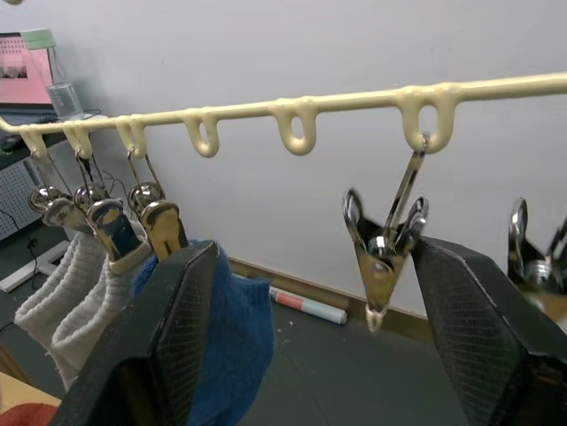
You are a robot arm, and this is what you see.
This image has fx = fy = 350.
**Question:** Could you check if point [42, 191] is closer to the camera than 500 millimeters? Reply YES or NO.
**Answer:** YES

**Question:** Point [503, 390] or point [41, 316], farther from camera?
**Answer:** point [41, 316]

**Question:** What is the true 3D distance from point [476, 319] to point [433, 283]? Roughly is fine.
**Answer:** 21 millimeters

**Question:** Please estimate how far point [202, 255] lies from point [503, 390]. Roughly is fine.
**Answer:** 70 millimeters

**Question:** point [202, 255] further from lens than point [482, 362]
Reply YES or NO.
**Answer:** YES

**Question:** Is point [476, 319] further away from the camera than point [433, 283]? Reply YES or NO.
**Answer:** NO

**Question:** I need the actual distance from point [482, 362] to point [42, 191], not the on-screen one. Roughly is fine.
**Answer:** 222 millimeters

